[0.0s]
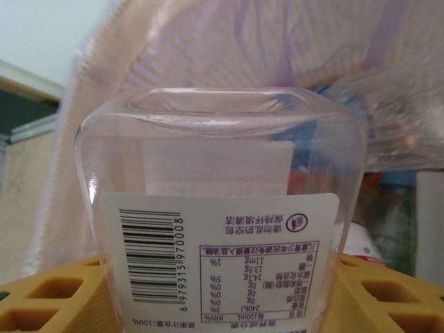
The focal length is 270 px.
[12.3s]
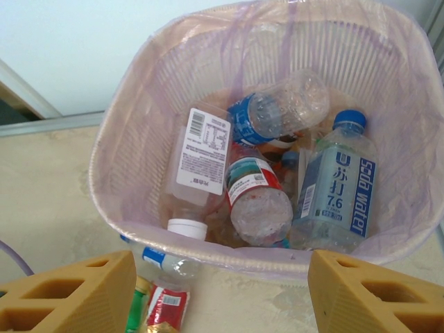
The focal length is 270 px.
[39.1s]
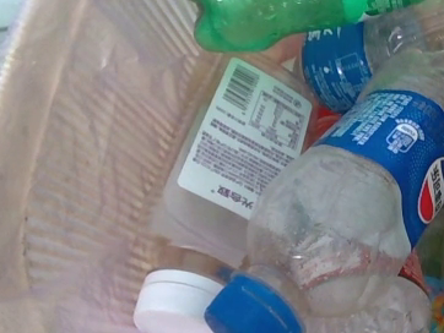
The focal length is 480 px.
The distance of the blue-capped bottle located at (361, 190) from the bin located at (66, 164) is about 4 inches.
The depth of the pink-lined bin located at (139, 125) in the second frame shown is 10 inches.
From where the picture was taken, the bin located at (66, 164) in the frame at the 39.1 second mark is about 8 inches away.
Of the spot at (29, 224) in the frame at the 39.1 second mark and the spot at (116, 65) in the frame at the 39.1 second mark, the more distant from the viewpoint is the spot at (116, 65) in the frame at the 39.1 second mark.
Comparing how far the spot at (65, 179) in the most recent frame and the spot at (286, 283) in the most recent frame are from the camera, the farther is the spot at (65, 179) in the most recent frame.
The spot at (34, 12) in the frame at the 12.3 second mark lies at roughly 21 inches from the camera.
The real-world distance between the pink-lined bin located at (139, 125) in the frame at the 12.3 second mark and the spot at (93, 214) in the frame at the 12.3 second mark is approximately 14 inches.
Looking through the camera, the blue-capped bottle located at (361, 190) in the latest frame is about 6 inches away.
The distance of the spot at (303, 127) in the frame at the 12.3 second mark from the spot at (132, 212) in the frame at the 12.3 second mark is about 8 inches.
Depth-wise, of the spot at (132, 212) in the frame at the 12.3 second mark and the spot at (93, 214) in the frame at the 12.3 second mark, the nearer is the spot at (132, 212) in the frame at the 12.3 second mark.
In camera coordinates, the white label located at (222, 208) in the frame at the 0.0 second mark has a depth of 2 inches.
